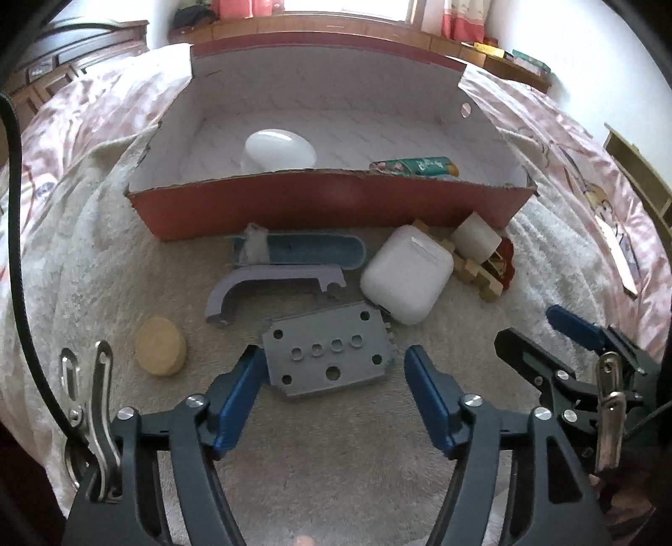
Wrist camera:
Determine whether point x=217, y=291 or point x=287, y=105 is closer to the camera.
point x=217, y=291

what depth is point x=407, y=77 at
0.196 meters

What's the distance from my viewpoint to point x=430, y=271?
0.134 meters

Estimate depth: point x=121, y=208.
0.152 meters

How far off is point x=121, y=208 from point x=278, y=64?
0.190 meters

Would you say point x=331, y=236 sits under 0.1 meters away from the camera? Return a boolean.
false

